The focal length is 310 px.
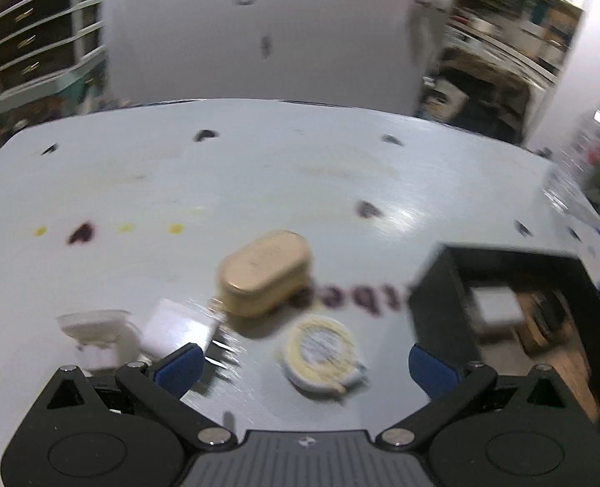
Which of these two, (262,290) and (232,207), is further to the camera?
(232,207)

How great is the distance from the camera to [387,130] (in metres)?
0.441

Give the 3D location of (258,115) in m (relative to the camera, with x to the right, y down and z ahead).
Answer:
(-0.060, -0.184, 0.418)

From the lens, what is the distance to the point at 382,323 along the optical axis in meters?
0.232

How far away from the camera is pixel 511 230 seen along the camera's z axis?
33.9 centimetres

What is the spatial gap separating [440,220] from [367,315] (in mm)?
160

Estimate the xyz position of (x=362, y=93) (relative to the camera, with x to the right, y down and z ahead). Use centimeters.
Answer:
(22.2, -54.9, 101.9)

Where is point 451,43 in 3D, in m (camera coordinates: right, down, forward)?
(1.361, -1.893, 2.183)

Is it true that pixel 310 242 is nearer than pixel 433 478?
No

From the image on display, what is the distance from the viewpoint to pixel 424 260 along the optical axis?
28.1 centimetres

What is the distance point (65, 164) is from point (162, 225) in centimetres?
21.0

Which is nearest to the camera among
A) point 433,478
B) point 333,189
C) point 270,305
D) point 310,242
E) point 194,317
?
point 433,478

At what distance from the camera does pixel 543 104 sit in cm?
135.3

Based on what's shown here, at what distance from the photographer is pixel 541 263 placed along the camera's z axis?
0.231 m

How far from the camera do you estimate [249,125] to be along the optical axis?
397mm

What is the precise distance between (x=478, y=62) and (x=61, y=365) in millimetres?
1268

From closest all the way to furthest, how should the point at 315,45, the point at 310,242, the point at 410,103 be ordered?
the point at 310,242, the point at 315,45, the point at 410,103

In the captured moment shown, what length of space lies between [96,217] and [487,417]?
33.4 centimetres

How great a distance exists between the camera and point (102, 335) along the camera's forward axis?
0.535 feet

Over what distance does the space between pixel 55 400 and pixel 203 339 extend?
0.391ft

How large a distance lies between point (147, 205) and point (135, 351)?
0.498ft

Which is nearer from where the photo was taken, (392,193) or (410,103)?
(392,193)

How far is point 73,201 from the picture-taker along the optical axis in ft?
0.903
